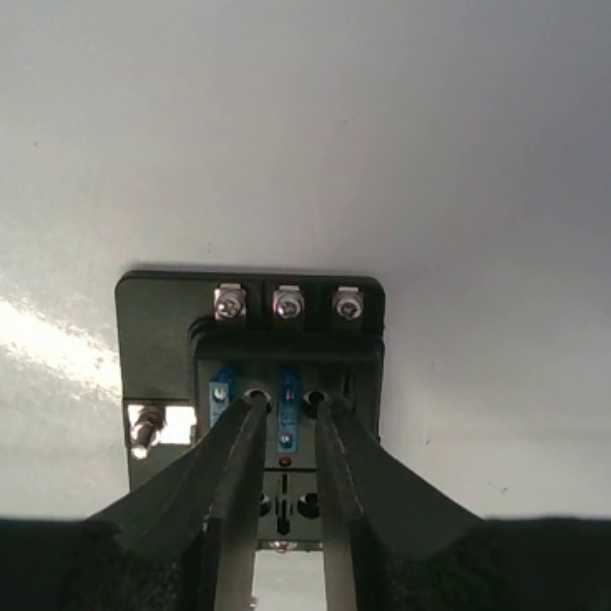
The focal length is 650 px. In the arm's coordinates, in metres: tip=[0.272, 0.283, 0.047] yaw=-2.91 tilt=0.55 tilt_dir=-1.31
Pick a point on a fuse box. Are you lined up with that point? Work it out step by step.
Fuse box: pixel (291, 346)
Where the gripper would land: (279, 390)
Gap right in the picture: about 0.003 m
Gap up in the picture: about 0.011 m
Picture right, in the arm's axes = (cos(yaw), sin(yaw)) = (cos(-2.91), sin(-2.91)) = (-0.973, -0.230)
Picture up, in the arm's axes = (-sin(yaw), cos(yaw)) = (0.230, -0.973)
Move = gap right * picture right + gap up * picture up = 0.003 * (-0.973, -0.230) + 0.011 * (0.230, -0.973) = (0.000, -0.011) m
New position = tip + move = (0.272, 0.283) + (0.000, -0.011) = (0.272, 0.272) m
Distance to move = sqrt(0.000^2 + (-0.011)^2) = 0.011 m
Lined up (within 0.02 m)? 0.011 < 0.02, so yes
